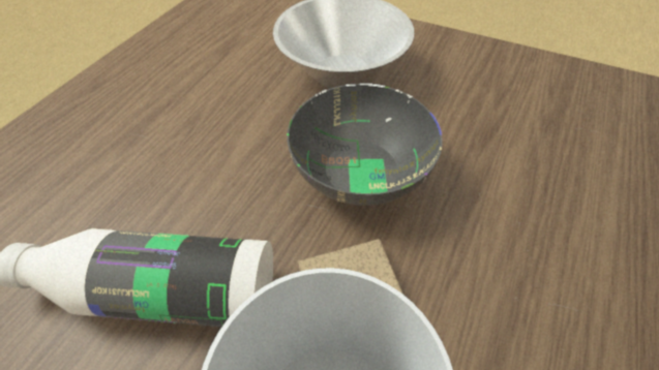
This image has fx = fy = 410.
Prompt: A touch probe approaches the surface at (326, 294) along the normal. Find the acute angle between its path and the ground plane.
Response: 0 degrees.

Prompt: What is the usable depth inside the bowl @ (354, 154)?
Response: 4.5 centimeters.

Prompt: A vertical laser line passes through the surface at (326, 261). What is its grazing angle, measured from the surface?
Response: 90 degrees.

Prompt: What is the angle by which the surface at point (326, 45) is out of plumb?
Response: 37 degrees.

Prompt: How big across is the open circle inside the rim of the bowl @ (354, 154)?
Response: 12.2 centimeters.

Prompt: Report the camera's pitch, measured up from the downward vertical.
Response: 38 degrees.

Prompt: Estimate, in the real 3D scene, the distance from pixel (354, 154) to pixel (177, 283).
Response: 19.0 centimeters.

